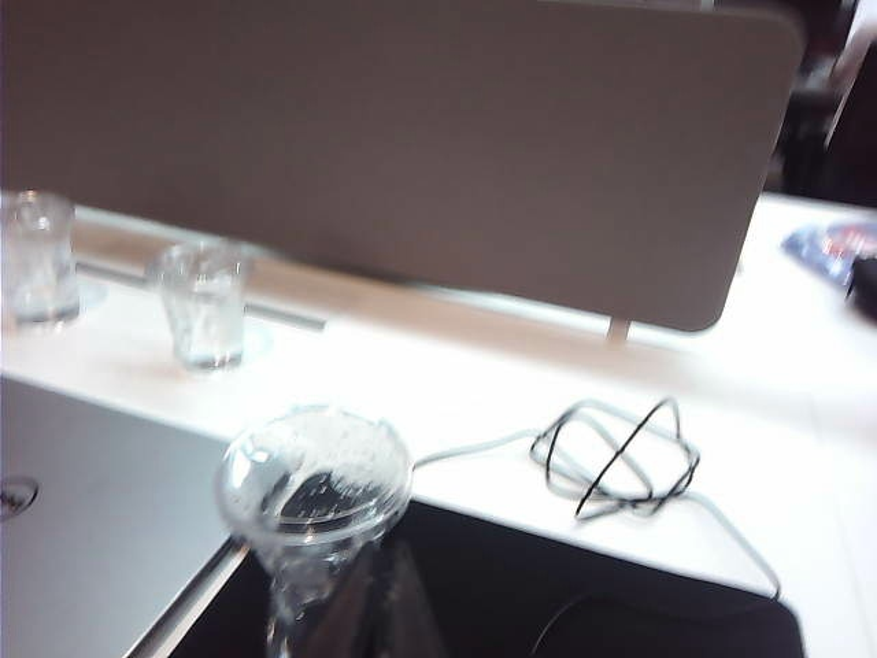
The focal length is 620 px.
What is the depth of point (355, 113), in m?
0.724
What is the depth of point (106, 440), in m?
0.498
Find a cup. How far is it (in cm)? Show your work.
Position in the image: (41, 291)
Opposite edges: (35, 190), (42, 324)
Apparent size = √((42 - 35)² + (324 - 190)²) = 134 px
Physical size ≈ 14.5 cm
Depth = focal length · physical size / apparent size = 620 · 14.5 / 134 = 67.1 cm
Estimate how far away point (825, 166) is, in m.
2.665
